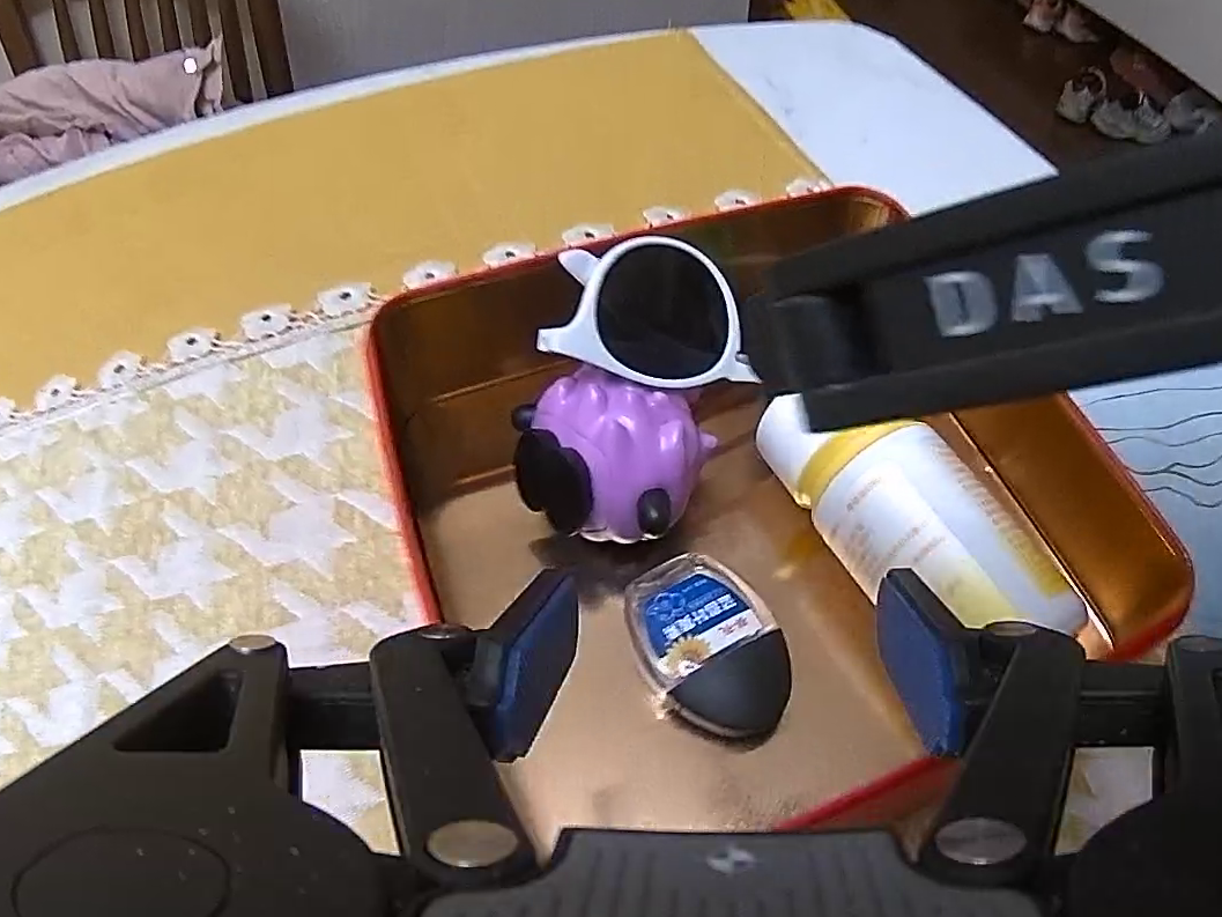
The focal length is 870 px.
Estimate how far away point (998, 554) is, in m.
0.215
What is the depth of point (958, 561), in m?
0.215
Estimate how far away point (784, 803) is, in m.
0.219
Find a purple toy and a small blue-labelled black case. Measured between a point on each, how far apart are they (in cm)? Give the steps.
Purple toy: at (611, 463), depth ≈ 23.4 cm
Small blue-labelled black case: at (720, 653), depth ≈ 22.3 cm
Gap across the image ≈ 5.9 cm
Depth gap = 23.4 - 22.3 = 1.1 cm
Straight-line distance = sqrt(gap across the image^2 + depth gap^2) = sqrt(5.9^2 + 1.1^2) = 6.0 cm
